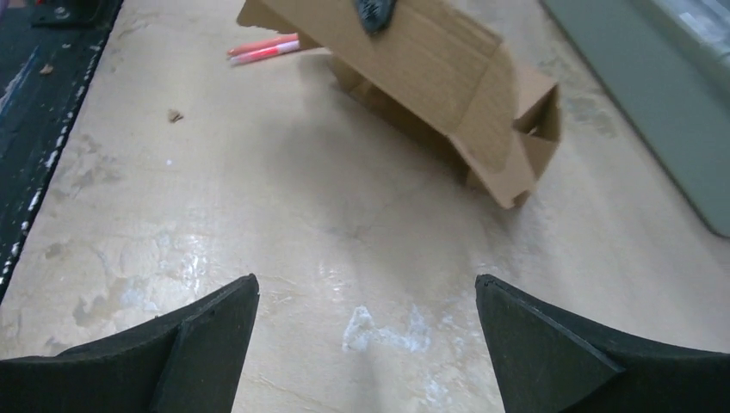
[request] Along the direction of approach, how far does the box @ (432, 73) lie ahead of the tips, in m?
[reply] 0.086
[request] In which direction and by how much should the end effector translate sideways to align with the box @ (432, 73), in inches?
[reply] right 1.2
